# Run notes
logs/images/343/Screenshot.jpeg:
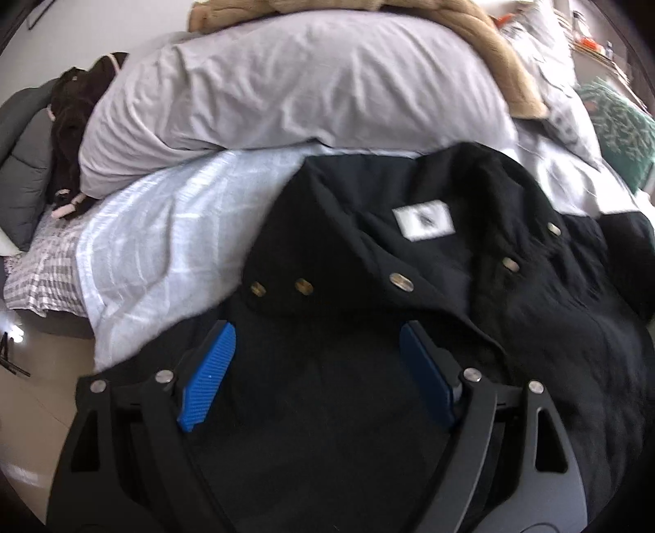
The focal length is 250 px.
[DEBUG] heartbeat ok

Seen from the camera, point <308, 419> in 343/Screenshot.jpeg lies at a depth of 15.9cm.
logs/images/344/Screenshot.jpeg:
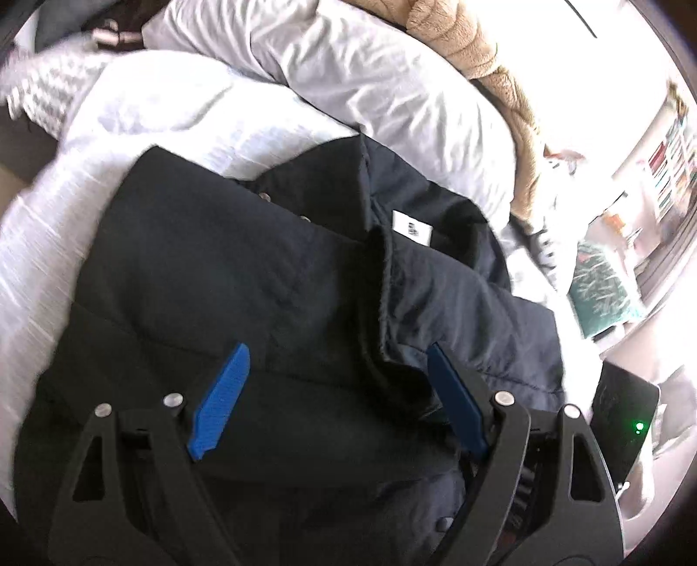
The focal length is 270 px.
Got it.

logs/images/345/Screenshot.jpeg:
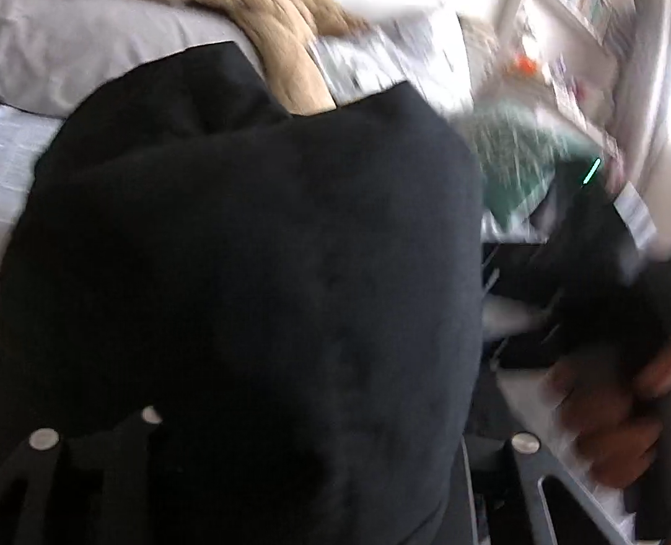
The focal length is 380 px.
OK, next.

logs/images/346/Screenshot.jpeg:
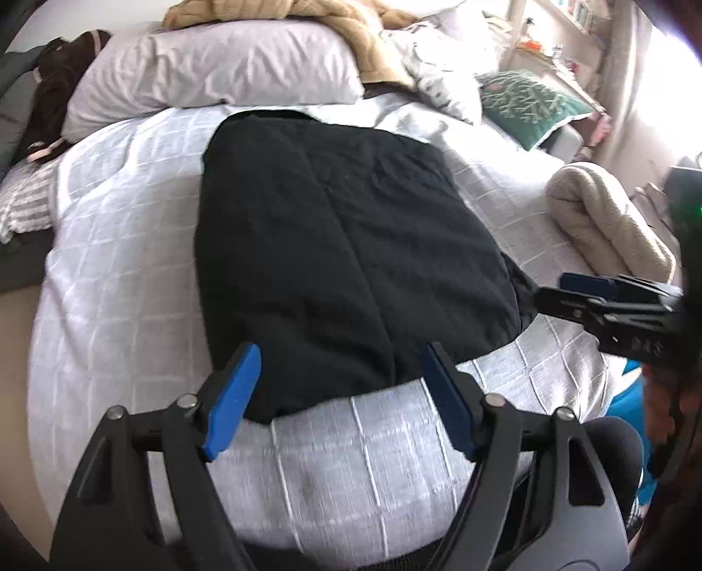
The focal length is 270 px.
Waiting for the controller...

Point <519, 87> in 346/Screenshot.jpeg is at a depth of 58.6cm.
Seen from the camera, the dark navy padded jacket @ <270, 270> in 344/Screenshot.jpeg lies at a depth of 16.2cm.
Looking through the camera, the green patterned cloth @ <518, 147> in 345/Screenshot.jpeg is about 78.7cm away.
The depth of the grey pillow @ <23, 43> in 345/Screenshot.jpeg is 35.4cm.
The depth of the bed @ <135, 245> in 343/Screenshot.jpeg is 29.8cm.
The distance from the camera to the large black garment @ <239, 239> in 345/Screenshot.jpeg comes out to 8.6cm.
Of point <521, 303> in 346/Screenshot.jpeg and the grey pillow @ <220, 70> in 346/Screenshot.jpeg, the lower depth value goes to point <521, 303> in 346/Screenshot.jpeg.
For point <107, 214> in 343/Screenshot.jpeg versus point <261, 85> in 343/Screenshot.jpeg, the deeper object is point <107, 214> in 343/Screenshot.jpeg.
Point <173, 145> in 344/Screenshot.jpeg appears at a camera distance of 22.7cm.
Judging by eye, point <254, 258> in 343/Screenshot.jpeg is 26.7cm from the camera.
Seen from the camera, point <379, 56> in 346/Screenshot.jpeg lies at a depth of 45.2cm.
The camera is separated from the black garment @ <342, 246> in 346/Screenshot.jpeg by 19.1cm.
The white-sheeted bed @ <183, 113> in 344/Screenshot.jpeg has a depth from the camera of 24.8cm.
